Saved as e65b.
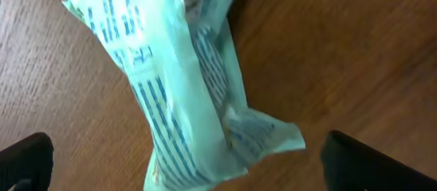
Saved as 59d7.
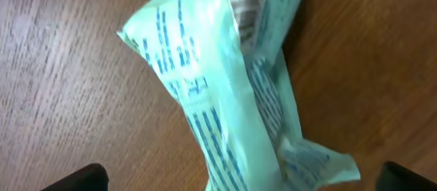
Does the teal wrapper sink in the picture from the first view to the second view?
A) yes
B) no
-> A
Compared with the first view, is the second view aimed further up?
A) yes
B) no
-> A
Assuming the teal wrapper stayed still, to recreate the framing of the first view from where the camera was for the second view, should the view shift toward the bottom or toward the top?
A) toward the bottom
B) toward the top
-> A
